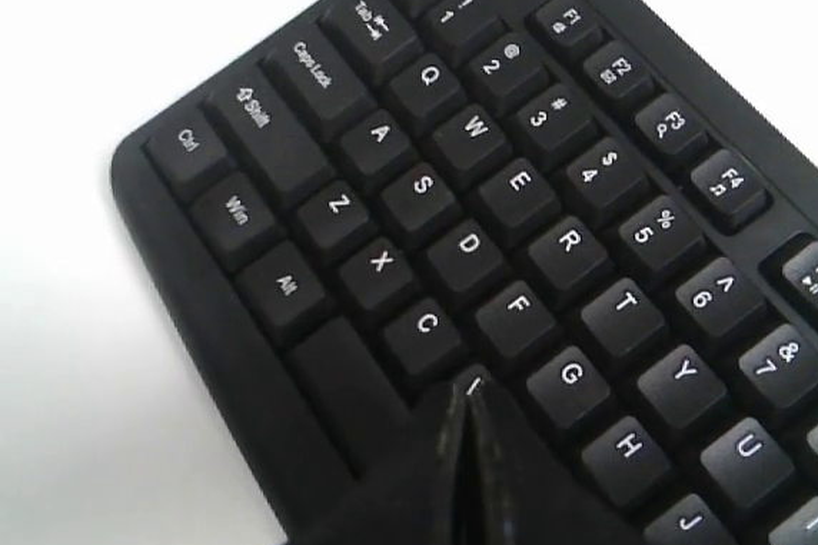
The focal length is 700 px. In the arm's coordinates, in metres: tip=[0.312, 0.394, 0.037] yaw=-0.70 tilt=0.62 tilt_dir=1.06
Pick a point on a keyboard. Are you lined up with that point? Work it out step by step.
Keyboard: at (475, 173)
Where the gripper would land if lowered straight down: (479, 470)
Gap right in the picture ≈ -0.002 m
Gap up in the picture ≈ 0.069 m
Picture right, in the arm's axes = (cos(yaw), sin(yaw)) = (cos(-0.70), sin(-0.70)) = (0.765, -0.644)
Picture up, in the arm's axes = (-sin(yaw), cos(yaw)) = (0.644, 0.765)
Move = gap right × picture right + gap up × picture up = -0.002 × (0.765, -0.644) + 0.069 × (0.644, 0.765) = (0.043, 0.054) m
Goal = tip + move = (0.312, 0.394) + (0.043, 0.054) = (0.355, 0.448) m
Distance to move = √(0.043² + 0.054²) = 0.069 m
Lined up (within 0.02 m)? 0.069 ≥ 0.02, so no
